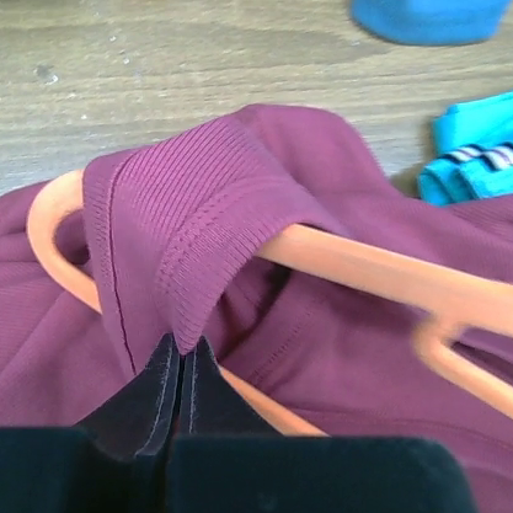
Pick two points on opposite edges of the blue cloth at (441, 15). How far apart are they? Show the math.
Real size ≈ 7.8 cm
Endpoints: (352, 15), (502, 15)
Size in pixels = 502 - 352 = 150 px
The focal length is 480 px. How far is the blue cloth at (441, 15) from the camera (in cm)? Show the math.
Depth = focal length * real size / size in pixels = 480 * 7.8 / 150 = 25.0 cm
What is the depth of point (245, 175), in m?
0.134
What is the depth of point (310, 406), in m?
0.213
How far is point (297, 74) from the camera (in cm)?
25.0
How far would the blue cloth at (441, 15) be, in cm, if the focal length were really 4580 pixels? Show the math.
Depth = focal length * real size / size in pixels = 4580 * 7.8 / 150 = 238.2 cm
